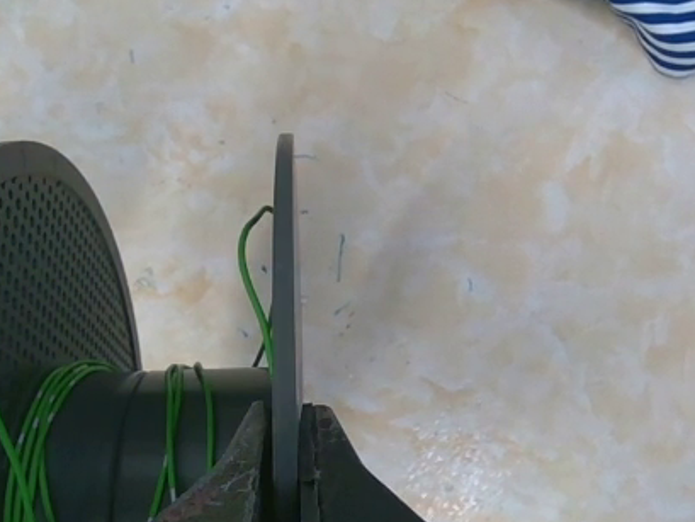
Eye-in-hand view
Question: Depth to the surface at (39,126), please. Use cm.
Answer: 38.7

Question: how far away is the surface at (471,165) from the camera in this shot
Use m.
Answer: 0.380

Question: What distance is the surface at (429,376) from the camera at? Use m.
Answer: 0.369

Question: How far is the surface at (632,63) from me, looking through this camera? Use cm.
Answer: 38.3

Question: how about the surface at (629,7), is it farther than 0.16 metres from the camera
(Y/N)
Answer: Y

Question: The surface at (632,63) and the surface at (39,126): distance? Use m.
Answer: 0.308

